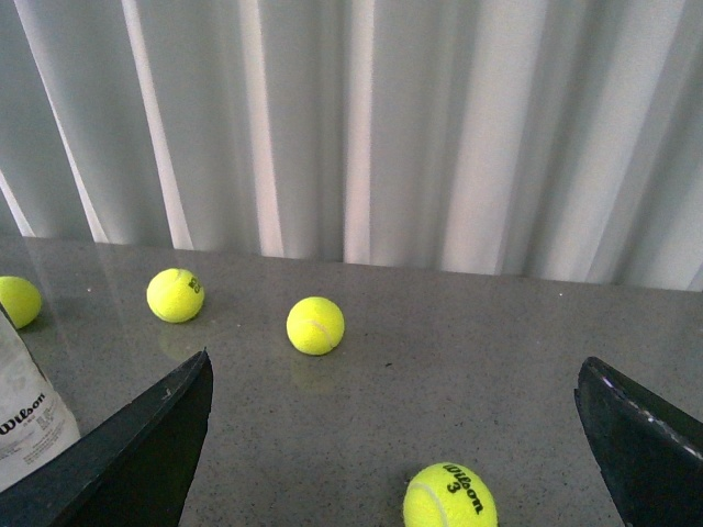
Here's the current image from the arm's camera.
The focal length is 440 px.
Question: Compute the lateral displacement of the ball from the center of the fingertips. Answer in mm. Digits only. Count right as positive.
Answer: 60

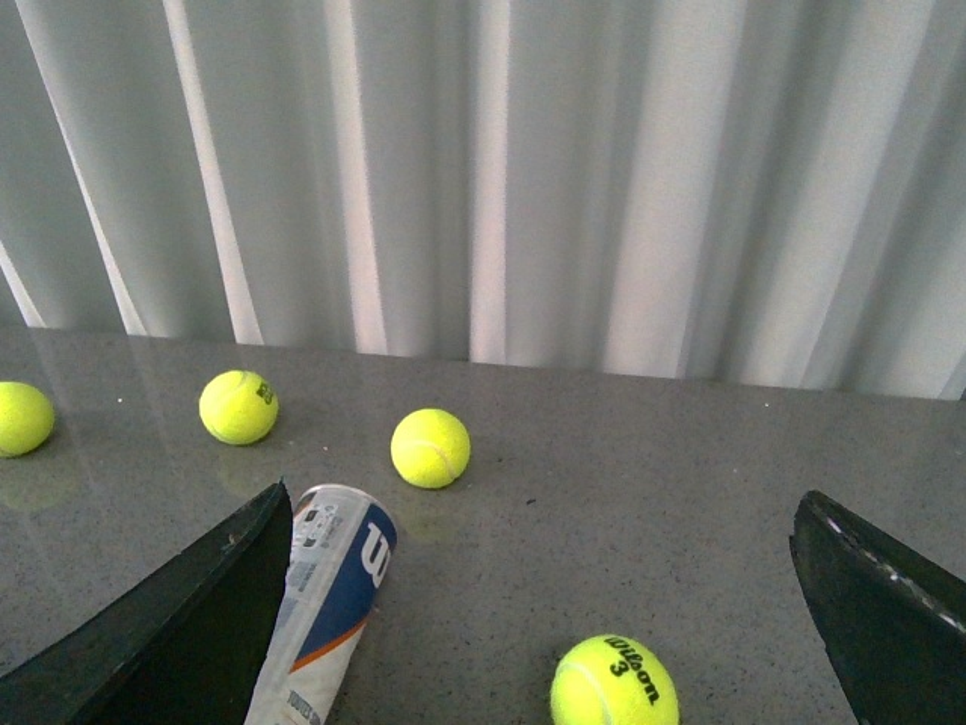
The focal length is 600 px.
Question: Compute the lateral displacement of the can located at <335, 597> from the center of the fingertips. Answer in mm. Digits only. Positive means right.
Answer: -95

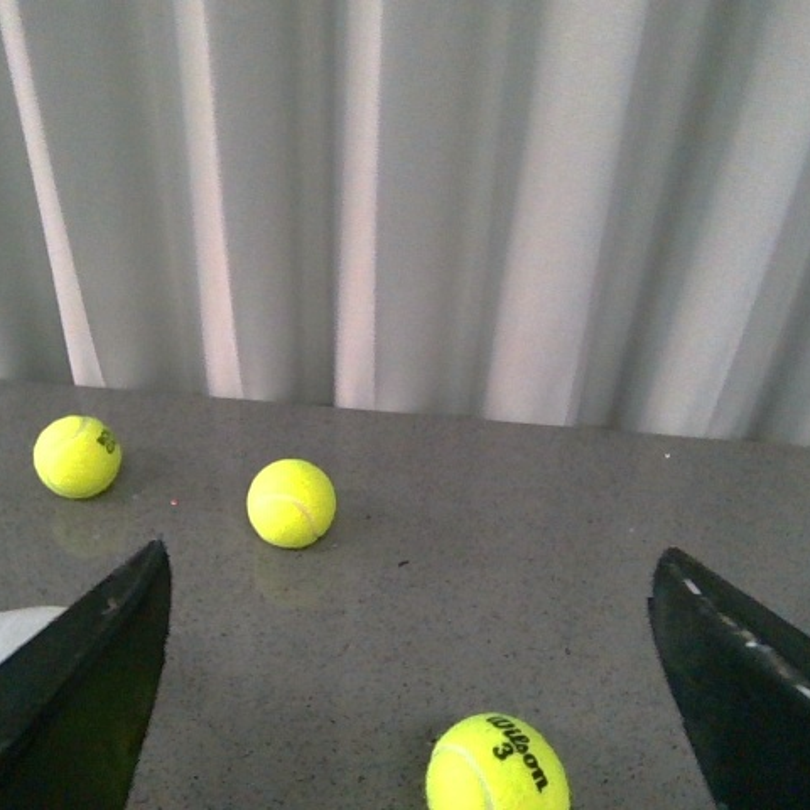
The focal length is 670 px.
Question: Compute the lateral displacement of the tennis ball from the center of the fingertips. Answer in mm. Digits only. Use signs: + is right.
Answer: 60

